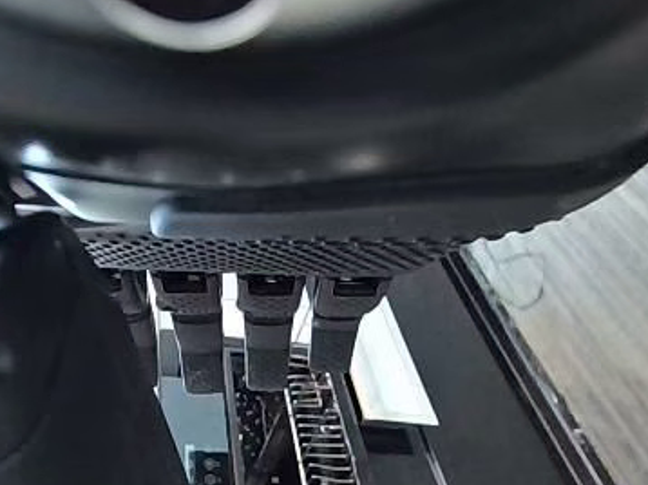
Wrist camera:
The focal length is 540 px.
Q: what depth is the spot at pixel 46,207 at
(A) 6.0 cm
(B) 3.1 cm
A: A
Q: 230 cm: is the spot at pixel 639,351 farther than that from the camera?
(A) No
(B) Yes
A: A
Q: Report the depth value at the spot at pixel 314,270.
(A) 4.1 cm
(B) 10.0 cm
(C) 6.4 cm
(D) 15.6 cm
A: B
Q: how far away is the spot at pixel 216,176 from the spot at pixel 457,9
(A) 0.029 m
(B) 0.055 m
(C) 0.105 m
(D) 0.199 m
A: A
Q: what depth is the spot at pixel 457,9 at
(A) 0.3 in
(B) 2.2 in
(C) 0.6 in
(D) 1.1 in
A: B
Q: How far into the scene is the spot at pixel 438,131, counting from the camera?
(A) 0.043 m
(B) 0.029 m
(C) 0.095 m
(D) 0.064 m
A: D
